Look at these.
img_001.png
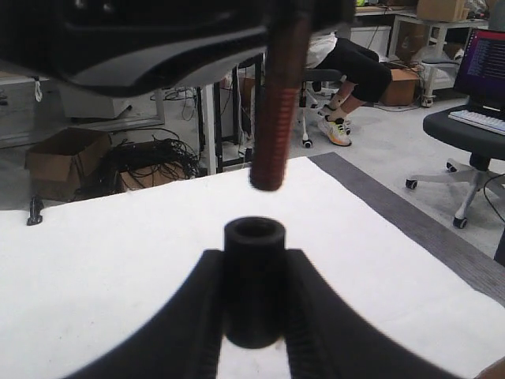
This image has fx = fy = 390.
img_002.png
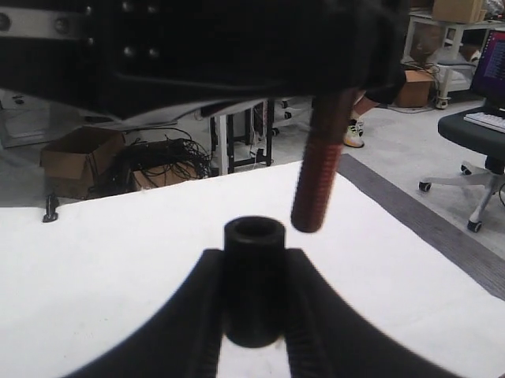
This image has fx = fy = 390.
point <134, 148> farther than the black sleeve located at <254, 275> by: 199 centimeters
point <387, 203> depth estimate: 68 centimeters
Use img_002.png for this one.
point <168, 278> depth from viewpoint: 51 centimeters
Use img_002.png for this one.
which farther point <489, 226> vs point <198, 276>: Point <489, 226>
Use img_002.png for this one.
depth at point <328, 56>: 9 centimeters
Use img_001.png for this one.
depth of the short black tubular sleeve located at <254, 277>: 11 centimeters
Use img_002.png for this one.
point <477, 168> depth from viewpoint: 211 centimeters
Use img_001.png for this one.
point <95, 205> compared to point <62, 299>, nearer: Point <62, 299>
